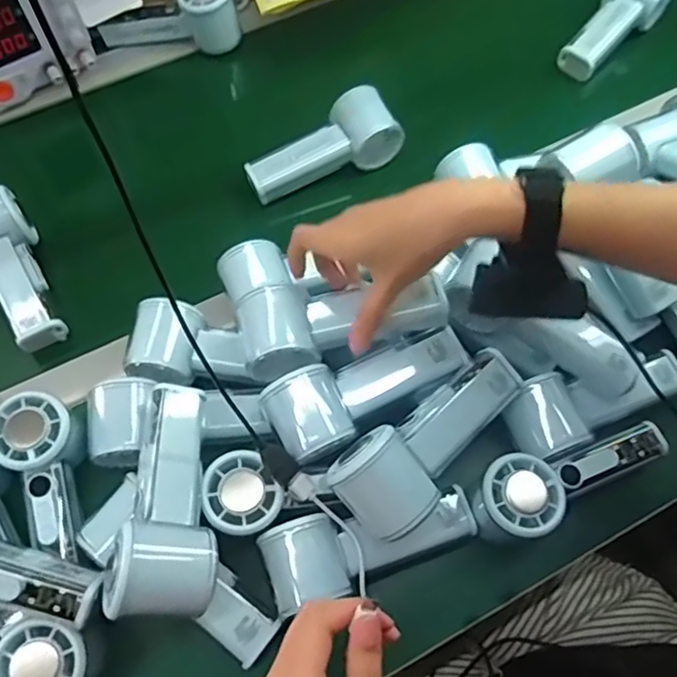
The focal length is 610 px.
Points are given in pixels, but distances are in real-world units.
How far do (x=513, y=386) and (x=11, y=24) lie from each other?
576 mm

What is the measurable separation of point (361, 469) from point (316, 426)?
0.05m

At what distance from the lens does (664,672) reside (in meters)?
0.52

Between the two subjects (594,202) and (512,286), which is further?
(512,286)

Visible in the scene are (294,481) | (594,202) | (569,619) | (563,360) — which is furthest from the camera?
(569,619)

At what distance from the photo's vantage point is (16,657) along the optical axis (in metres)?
0.37

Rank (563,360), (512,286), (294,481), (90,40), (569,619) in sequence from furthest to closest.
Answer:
(90,40)
(569,619)
(563,360)
(294,481)
(512,286)

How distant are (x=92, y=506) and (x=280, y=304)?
0.22 metres

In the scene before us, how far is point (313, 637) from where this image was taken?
293 millimetres

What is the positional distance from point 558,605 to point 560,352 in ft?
0.86

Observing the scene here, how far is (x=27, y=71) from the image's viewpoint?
0.63 meters

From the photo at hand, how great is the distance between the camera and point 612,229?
0.35 metres

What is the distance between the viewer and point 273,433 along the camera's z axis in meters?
0.45

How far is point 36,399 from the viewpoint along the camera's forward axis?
1.463ft

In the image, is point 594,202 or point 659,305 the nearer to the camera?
point 594,202

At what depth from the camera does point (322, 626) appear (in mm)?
296

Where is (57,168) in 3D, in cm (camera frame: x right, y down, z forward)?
(-35.3, -21.3, 77.1)

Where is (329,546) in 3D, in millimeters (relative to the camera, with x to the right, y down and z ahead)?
(-6, 143, 416)

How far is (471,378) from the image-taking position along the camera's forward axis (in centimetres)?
43.9

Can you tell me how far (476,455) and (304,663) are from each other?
24.3 cm

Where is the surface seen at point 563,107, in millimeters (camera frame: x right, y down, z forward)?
(370, -378, 1019)

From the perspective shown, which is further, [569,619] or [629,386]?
[569,619]

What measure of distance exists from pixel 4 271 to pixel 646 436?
0.55 meters
